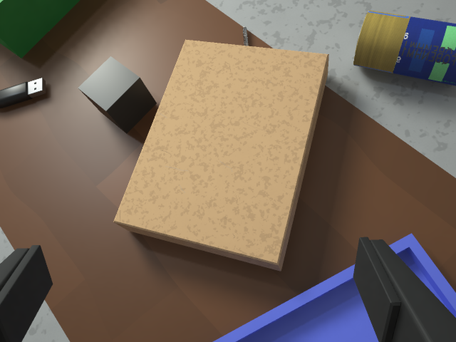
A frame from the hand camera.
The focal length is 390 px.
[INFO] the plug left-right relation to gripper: Left.
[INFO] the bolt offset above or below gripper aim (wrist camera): Up 1.1 inches.
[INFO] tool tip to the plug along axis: 7.8 inches.
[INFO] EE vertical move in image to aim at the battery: Up.
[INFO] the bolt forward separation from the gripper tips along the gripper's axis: 8.0 inches.
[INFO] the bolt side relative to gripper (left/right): Right.
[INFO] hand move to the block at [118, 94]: Left 2.4 inches, up 0.1 inches and forward 6.0 inches.
